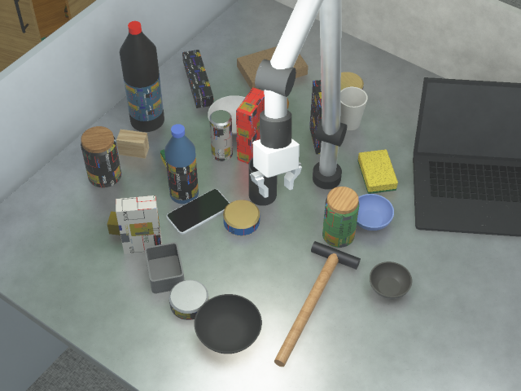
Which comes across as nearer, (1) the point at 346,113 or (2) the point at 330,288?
(2) the point at 330,288

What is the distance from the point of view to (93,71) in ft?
7.179

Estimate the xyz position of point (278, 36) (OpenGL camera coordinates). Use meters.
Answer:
(0.052, 0.448, -2.456)

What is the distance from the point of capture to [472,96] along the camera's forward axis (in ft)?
6.759

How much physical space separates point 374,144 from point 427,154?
137mm

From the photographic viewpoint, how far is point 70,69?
2.109 meters

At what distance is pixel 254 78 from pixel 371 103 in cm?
31.5

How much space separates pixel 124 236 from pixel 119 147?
12.10 inches

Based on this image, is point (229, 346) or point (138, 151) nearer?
point (229, 346)

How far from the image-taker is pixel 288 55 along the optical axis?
5.000 ft

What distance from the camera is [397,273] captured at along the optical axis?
1.935 m

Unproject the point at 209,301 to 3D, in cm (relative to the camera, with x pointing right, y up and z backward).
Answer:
(-10.8, -22.6, -185.2)

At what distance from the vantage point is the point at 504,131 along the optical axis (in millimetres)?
2104

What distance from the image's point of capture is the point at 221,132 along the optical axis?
2072 mm

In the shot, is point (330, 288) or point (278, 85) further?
point (330, 288)

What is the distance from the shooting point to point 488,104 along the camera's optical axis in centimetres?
206.9

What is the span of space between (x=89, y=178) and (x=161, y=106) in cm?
26.4
